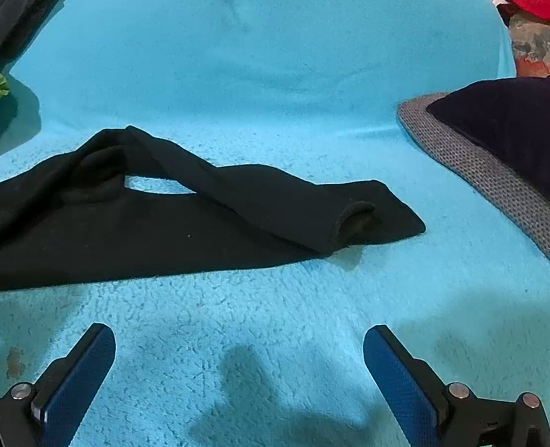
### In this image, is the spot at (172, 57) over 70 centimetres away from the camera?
No

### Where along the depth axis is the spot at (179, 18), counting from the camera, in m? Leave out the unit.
0.484

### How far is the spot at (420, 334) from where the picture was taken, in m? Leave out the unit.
0.198

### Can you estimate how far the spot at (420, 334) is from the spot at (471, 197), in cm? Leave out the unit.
31.5

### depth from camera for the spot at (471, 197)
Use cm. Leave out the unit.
40.6

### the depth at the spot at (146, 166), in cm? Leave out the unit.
31.7

